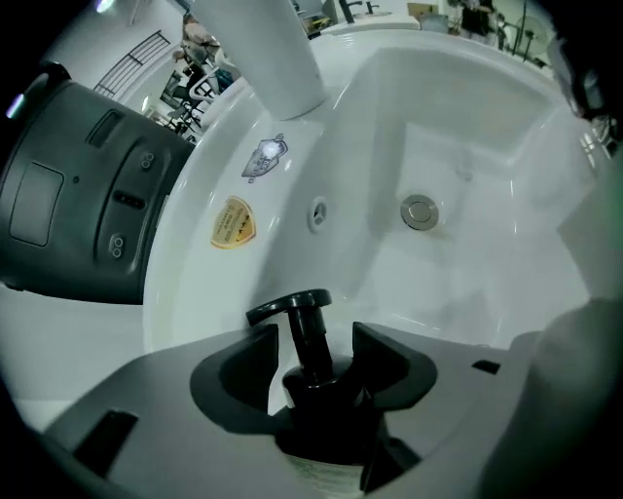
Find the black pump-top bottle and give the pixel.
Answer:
(313, 382)

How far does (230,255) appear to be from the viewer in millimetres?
89

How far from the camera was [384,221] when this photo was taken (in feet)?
0.659

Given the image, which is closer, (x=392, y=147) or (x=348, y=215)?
(x=348, y=215)

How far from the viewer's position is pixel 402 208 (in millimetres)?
200

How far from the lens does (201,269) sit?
3.73 inches

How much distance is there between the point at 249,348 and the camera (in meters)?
0.074

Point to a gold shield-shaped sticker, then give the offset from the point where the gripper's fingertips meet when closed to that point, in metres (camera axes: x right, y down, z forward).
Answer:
[232, 223], offset (-0.064, -0.072, -0.017)

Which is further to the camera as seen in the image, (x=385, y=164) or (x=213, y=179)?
(x=385, y=164)

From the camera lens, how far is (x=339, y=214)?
132 mm

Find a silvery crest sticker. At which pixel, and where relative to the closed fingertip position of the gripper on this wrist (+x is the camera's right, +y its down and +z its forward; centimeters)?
(265,157), offset (-4.3, -12.2, -1.5)

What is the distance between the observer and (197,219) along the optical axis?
0.102 meters

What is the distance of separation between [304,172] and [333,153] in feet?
0.120

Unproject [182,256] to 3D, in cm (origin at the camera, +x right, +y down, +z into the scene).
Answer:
(-11.0, 0.5, 10.0)

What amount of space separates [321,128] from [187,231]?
0.132 m

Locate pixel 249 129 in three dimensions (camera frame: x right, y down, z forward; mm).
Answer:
(-59, -112, 107)

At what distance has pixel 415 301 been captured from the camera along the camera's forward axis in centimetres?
16.6

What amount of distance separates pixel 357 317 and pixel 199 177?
227 millimetres

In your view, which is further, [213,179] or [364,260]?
[364,260]

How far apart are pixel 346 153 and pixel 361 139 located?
0.132 ft
